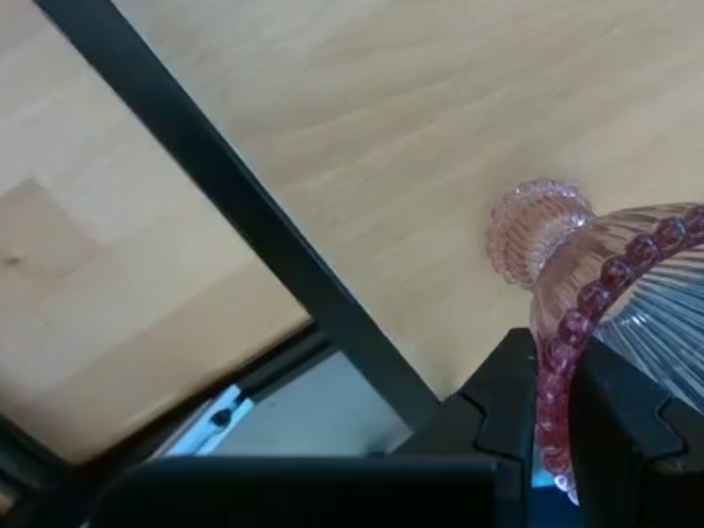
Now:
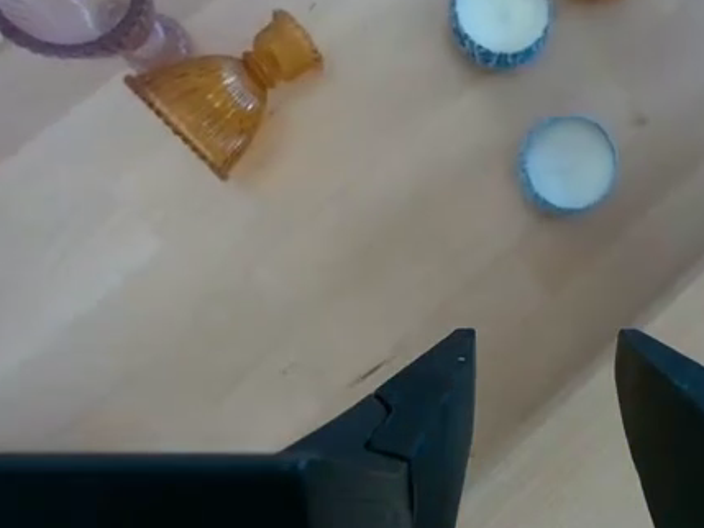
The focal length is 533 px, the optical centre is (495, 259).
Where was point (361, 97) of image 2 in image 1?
out of view
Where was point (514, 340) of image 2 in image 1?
out of view
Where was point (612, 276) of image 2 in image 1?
out of view
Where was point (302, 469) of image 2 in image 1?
on the gripper
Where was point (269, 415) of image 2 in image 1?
out of view
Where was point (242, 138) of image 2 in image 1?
out of view
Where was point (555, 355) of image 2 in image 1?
out of view
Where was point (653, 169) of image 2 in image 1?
out of view
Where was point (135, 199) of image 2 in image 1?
out of view
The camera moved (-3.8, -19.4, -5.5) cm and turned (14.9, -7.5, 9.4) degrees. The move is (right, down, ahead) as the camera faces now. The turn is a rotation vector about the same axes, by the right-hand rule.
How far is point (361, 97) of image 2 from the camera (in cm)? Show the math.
Match in image 1: out of view, so can't triangulate
Depth ≈ 33.8 cm
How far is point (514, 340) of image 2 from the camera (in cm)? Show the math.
Match in image 1: out of view, so can't triangulate
Depth ≈ 36.0 cm
